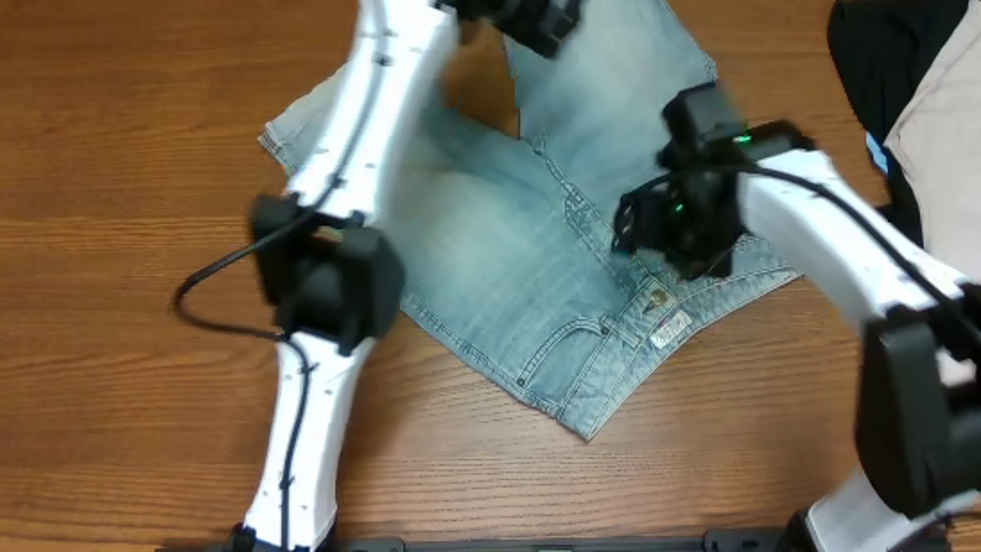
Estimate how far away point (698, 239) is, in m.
0.758
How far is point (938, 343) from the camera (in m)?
0.491
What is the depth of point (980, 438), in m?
0.465
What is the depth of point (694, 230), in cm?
74.9
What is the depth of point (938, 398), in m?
0.455
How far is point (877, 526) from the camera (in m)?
0.568
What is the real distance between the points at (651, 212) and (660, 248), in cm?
3.7
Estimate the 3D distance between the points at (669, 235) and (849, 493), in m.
0.280
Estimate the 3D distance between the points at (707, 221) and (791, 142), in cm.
12.6
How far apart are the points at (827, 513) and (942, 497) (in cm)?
19.5
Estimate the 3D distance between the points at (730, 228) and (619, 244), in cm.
11.8
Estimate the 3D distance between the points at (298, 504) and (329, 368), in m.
0.127
